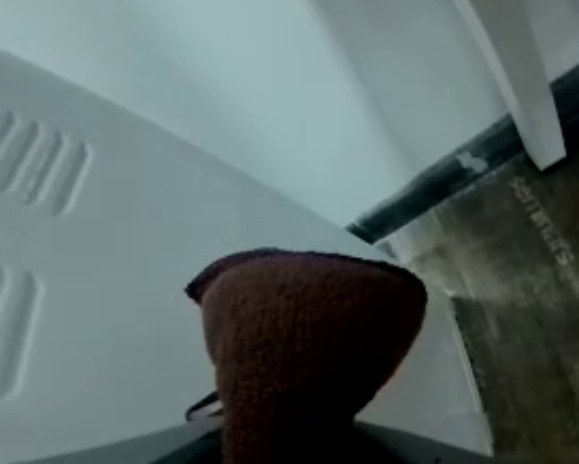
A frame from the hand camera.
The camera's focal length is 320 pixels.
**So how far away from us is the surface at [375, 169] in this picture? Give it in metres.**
0.510

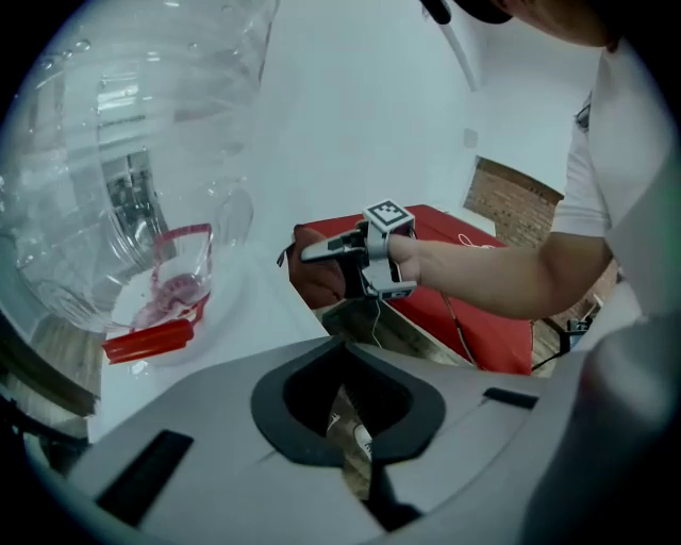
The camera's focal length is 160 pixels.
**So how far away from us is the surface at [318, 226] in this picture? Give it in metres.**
0.580

